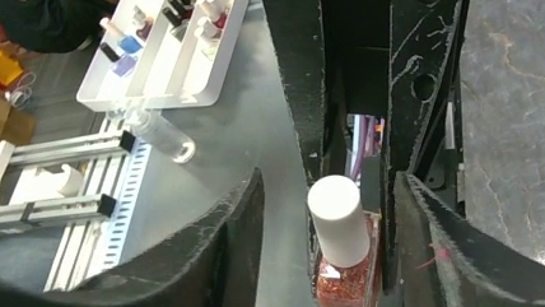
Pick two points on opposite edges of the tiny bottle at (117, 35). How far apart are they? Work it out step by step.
True span ≈ 7.9 cm
Opposite edges: (100, 22), (137, 50)
Span in pixels = √((137 - 100)² + (50 - 22)²) = 46 px
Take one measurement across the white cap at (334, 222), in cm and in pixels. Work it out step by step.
True span ≈ 1.4 cm
Opposite edges: (316, 228), (362, 214)
Span in pixels = √((362 - 316)² + (228 - 214)²) = 48 px
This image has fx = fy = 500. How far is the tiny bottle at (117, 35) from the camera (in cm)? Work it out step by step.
Depth = focal length · true span / span in pixels = 500 · 7.9 / 46 = 85.9 cm
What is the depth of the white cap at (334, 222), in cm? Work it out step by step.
Depth = focal length · true span / span in pixels = 500 · 1.4 / 48 = 14.6 cm
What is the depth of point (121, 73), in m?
0.851
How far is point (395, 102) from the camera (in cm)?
16.9
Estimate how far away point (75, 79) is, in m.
2.356
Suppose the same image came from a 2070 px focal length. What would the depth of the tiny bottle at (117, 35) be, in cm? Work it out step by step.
Depth = focal length · true span / span in pixels = 2070 · 7.9 / 46 = 355.5 cm
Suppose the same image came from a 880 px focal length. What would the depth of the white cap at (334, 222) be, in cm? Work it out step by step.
Depth = focal length · true span / span in pixels = 880 · 1.4 / 48 = 25.7 cm
